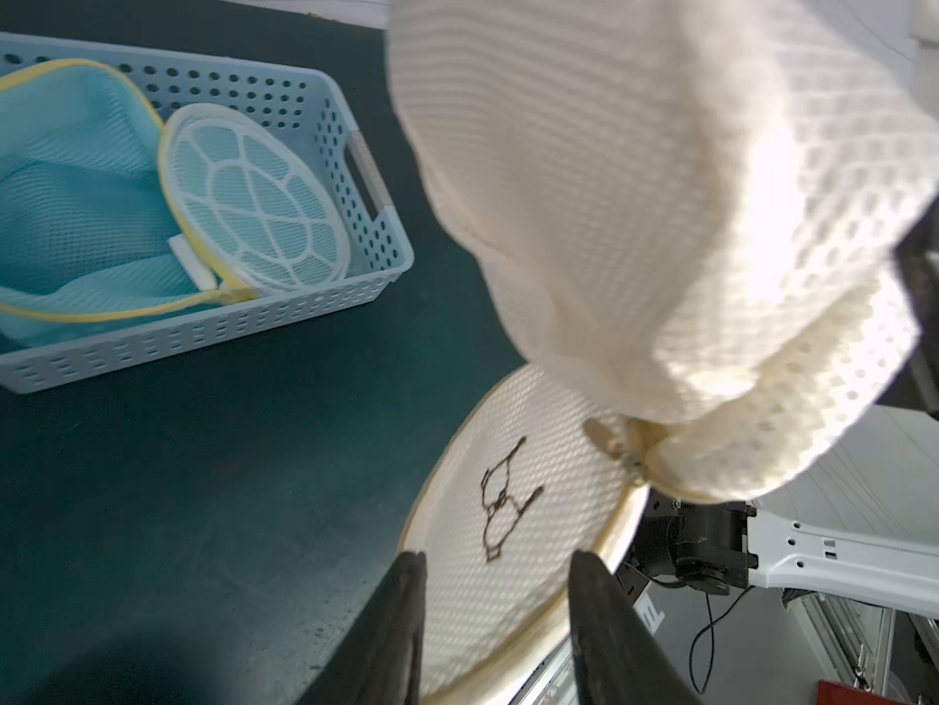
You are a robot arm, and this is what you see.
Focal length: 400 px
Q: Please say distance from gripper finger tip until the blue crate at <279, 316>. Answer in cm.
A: 32.7 centimetres.
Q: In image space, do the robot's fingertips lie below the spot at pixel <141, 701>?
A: No.
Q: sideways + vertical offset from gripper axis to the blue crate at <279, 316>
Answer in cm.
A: 19.0 centimetres left, then 4.8 centimetres down.
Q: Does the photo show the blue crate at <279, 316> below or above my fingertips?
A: Above.
